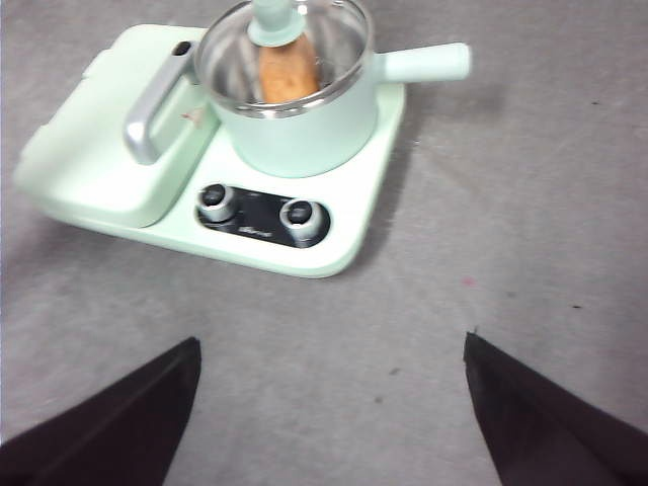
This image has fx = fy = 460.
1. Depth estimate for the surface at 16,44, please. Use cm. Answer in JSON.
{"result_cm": 74.3}
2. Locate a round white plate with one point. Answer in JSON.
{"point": null}
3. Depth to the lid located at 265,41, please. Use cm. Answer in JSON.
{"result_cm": 37.6}
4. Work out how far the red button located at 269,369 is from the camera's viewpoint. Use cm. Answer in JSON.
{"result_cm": null}
